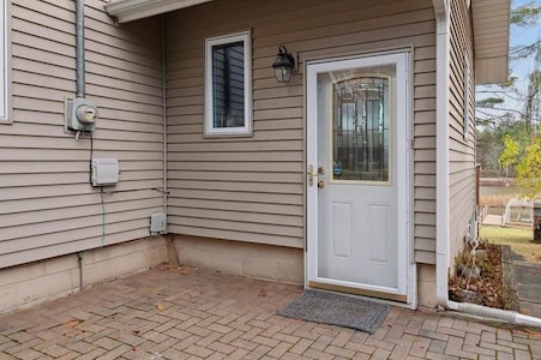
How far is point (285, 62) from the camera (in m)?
4.04
